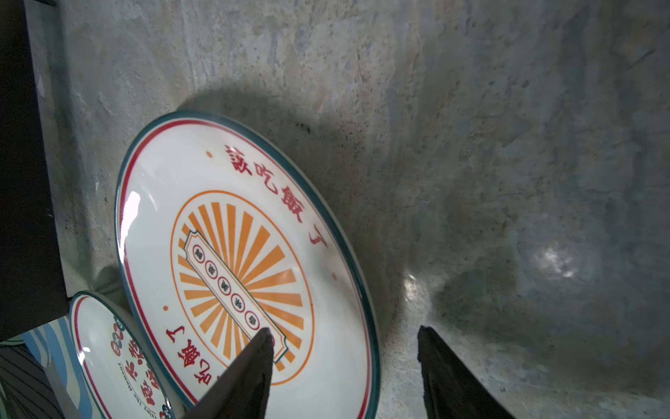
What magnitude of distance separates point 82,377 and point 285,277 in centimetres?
41.3

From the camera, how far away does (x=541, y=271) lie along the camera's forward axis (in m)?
0.09

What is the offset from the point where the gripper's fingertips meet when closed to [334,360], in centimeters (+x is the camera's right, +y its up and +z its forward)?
(-0.4, -2.5, 2.9)

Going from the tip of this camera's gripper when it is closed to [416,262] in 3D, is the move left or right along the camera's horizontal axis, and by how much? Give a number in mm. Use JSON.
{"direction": "right", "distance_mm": 34}

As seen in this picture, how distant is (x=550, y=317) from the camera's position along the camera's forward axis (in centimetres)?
9.0

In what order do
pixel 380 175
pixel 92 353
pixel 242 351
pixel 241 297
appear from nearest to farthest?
pixel 242 351 → pixel 380 175 → pixel 241 297 → pixel 92 353

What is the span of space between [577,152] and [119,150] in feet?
0.94

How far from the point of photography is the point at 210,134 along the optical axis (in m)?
0.12

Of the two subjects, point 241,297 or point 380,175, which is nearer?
point 380,175

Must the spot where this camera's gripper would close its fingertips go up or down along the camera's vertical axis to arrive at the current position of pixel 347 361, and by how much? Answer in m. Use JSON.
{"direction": "down", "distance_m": 0.022}

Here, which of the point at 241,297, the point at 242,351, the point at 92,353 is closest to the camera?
the point at 242,351

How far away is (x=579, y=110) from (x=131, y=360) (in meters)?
0.40

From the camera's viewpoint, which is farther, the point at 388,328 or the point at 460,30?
the point at 388,328

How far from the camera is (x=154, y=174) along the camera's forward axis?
14.9cm

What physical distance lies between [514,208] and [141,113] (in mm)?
239

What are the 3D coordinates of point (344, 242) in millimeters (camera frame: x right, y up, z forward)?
(2, -14, 99)

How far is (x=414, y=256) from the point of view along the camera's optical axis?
0.348 feet

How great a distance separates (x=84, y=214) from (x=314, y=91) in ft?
0.96

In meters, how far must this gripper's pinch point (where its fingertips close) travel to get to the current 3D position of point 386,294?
0.03

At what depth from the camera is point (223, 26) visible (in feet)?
0.42

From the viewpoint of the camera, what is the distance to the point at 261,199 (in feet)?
0.41

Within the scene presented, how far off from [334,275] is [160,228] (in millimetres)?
141

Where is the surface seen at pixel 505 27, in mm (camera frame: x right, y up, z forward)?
(56, 58, 80)

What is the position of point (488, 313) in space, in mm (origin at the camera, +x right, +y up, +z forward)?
(62, -42, 99)

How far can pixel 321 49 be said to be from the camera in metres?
0.11

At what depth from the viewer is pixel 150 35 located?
0.15 metres
